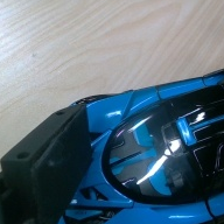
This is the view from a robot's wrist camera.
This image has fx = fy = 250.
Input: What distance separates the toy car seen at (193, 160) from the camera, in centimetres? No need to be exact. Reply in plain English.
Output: The distance between the lens and the toy car seen at (193, 160) is 9 cm.
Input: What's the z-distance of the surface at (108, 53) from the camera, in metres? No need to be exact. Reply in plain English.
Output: Measured from the camera, the surface at (108, 53) is 0.17 m away.
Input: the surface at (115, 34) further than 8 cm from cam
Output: yep
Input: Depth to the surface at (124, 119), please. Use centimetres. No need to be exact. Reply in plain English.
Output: The surface at (124, 119) appears at a camera distance of 11 cm.
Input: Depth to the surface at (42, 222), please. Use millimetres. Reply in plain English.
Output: From the lens, the surface at (42, 222) is about 67 mm away.
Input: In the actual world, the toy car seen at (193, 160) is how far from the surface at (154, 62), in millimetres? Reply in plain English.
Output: Taking depth into account, the toy car seen at (193, 160) and the surface at (154, 62) are 85 mm apart.
